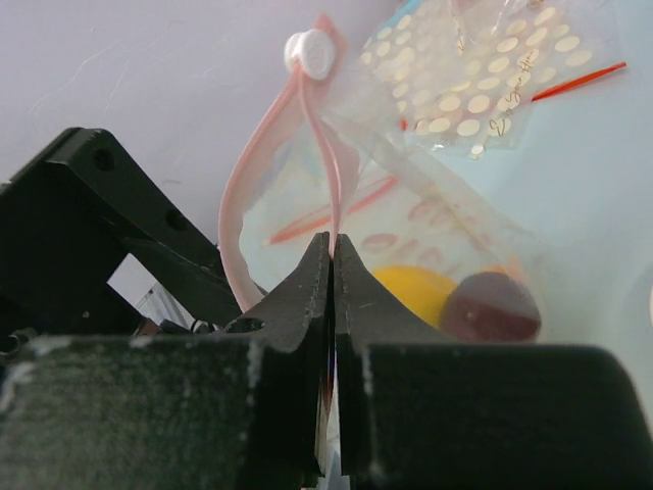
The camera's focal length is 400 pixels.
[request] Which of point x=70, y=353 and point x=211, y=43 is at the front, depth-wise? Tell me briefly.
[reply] point x=70, y=353
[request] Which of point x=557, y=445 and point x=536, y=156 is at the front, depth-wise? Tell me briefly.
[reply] point x=557, y=445
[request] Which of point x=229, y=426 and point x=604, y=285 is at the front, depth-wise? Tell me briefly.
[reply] point x=229, y=426
